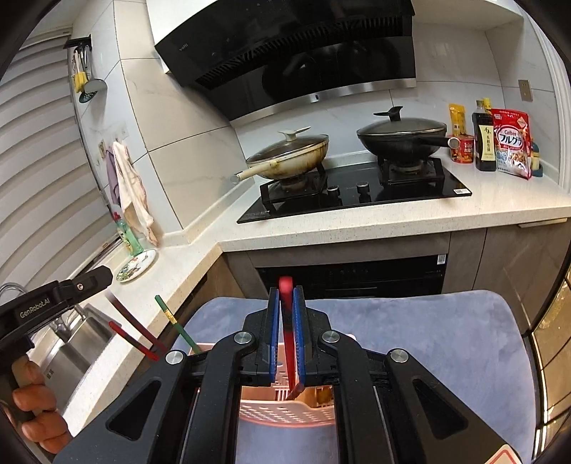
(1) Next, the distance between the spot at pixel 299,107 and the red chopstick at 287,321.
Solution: 103.7 cm
